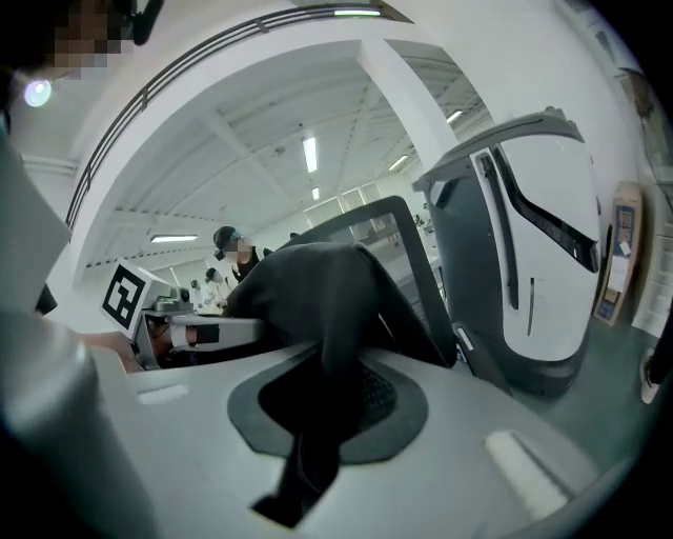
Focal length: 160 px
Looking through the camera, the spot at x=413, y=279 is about 0.34 m away.
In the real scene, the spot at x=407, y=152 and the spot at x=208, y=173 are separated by 5.41 m, point to point.
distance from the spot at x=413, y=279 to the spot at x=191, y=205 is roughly 3.84 m
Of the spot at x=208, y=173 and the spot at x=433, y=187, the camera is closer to the spot at x=433, y=187.
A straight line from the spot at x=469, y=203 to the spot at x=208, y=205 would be 4.09 m long.
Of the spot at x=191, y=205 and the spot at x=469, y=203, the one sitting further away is the spot at x=191, y=205.
